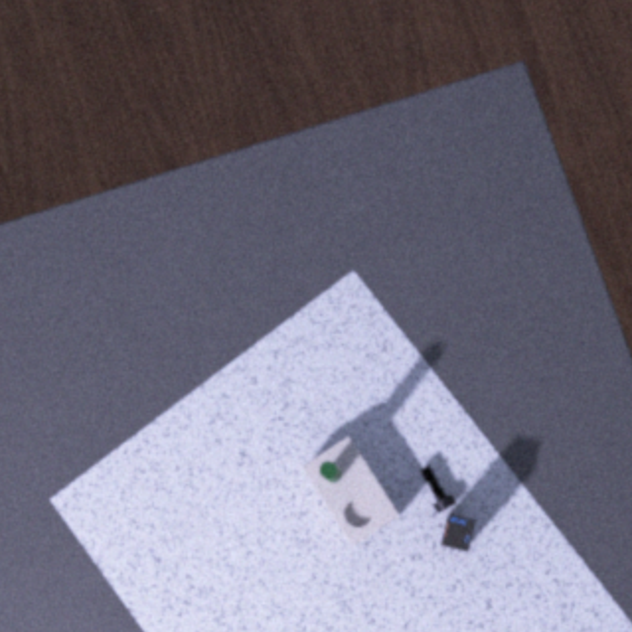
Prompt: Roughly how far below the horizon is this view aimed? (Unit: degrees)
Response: 79

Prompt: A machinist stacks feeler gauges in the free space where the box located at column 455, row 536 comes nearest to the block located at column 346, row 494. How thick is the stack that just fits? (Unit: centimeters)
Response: 3

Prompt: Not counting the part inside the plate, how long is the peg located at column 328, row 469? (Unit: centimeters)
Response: 6

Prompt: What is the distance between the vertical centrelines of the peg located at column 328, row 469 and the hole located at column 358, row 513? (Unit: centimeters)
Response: 3

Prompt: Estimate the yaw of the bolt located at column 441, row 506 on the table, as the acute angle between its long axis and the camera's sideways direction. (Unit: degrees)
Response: 62

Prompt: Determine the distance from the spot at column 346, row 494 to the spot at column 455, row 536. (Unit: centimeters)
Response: 8

